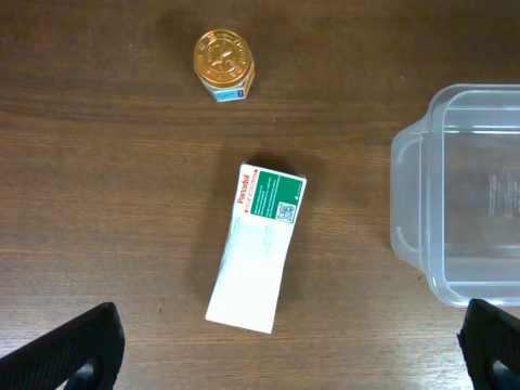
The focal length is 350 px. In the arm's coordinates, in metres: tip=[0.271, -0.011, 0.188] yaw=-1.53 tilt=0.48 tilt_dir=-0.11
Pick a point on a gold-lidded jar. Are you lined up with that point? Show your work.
Gold-lidded jar: at (223, 60)
Where the gripper would land: (276, 244)
Gap right in the picture ~ -0.039 m
Gap up in the picture ~ 0.130 m
Picture right, in the arm's axes = (cos(yaw), sin(yaw)) = (cos(-1.53), sin(-1.53)) = (0.041, -0.999)
Picture up, in the arm's axes = (-sin(yaw), cos(yaw)) = (0.999, 0.041)
Move = gap right * picture right + gap up * picture up = -0.039 * (0.041, -0.999) + 0.130 * (0.999, 0.041) = (0.128, 0.044) m
New position = tip + move = (0.271, -0.011) + (0.128, 0.044) = (0.399, 0.033) m
Distance to move = sqrt(0.128**2 + 0.044**2) = 0.135 m
Lined up (within 0.02 m)? 0.135 >= 0.02, so no
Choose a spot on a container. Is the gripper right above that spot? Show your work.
Container: at (517, 158)
Where the gripper would land: (276, 244)
Gap right in the picture ~ 0.216 m
Gap up in the picture ~ 0.074 m
Picture right, in the arm's axes = (cos(yaw), sin(yaw)) = (cos(-1.53), sin(-1.53)) = (0.041, -0.999)
Picture up, in the arm's axes = (-sin(yaw), cos(yaw)) = (0.999, 0.041)
Move = gap right * picture right + gap up * picture up = 0.216 * (0.041, -0.999) + 0.074 * (0.999, 0.041) = (0.083, -0.213) m
New position = tip + move = (0.271, -0.011) + (0.083, -0.213) = (0.354, -0.224) m
Distance to move = sqrt(0.083**2 + (-0.213)**2) = 0.229 m
Lined up (within 0.02 m)? 0.229 >= 0.02, so no
